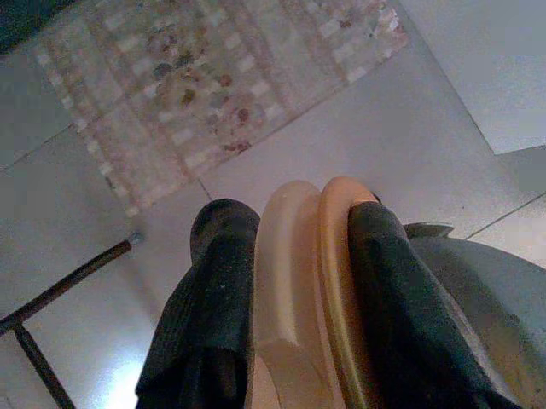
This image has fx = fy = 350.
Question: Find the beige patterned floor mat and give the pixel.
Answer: (213, 86)

